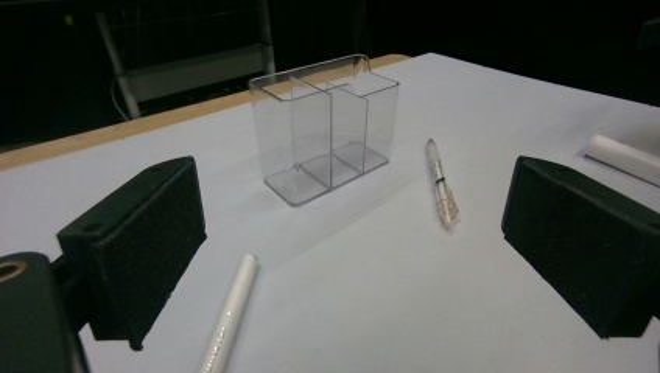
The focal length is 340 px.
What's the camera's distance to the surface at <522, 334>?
8.1 in
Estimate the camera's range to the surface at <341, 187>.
13.1 in
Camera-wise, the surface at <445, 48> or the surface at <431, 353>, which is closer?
The surface at <431, 353>
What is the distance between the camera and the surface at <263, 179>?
13.2 in
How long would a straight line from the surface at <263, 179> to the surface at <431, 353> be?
8.5 in
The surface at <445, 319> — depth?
8.4 in
